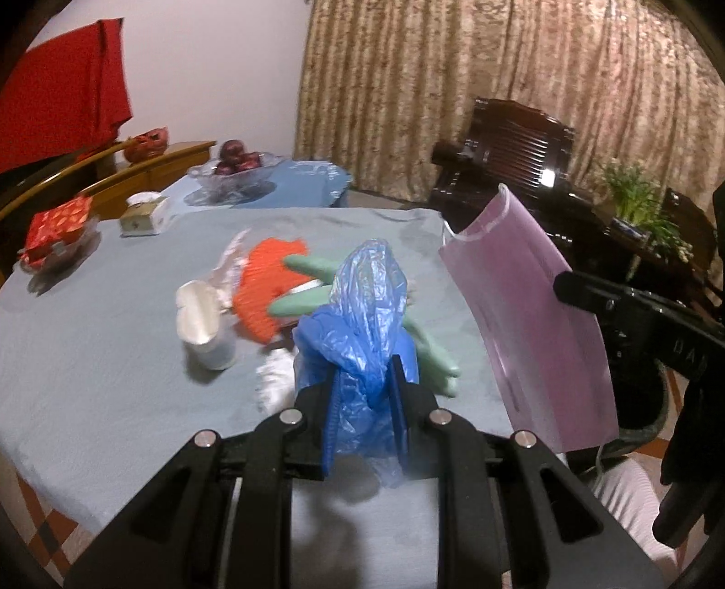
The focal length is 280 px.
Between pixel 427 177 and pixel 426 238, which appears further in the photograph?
pixel 427 177

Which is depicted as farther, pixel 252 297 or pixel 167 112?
pixel 167 112

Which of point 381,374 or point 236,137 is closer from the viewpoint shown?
point 381,374

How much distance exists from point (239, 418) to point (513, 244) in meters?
0.259

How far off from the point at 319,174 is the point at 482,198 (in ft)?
3.197

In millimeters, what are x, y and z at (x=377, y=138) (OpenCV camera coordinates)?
(120, -1272, 2051)

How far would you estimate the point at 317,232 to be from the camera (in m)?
0.497

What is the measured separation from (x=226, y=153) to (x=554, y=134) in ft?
6.063

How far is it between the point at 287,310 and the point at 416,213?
0.405 meters

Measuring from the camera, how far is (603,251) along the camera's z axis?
3.651 feet

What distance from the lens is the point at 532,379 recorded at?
161 millimetres

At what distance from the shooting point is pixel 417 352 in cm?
25.8

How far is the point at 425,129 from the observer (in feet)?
6.118

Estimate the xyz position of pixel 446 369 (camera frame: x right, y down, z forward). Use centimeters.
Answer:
(7.7, 6.8, 24.3)

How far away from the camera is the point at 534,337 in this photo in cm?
15.7

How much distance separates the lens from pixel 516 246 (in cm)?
15.8

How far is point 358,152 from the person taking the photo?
2171 mm
